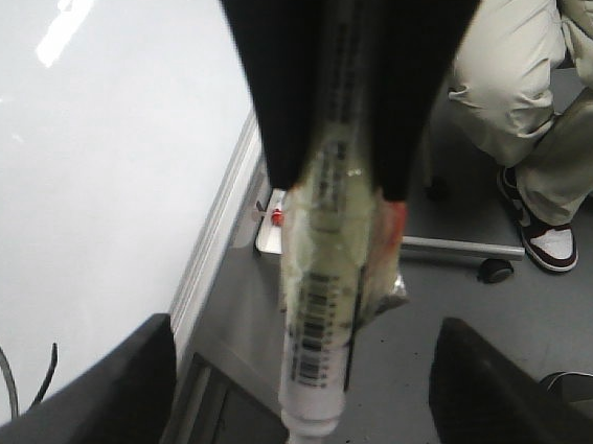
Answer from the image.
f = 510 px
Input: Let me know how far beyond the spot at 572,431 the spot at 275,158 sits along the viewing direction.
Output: 0.022 m
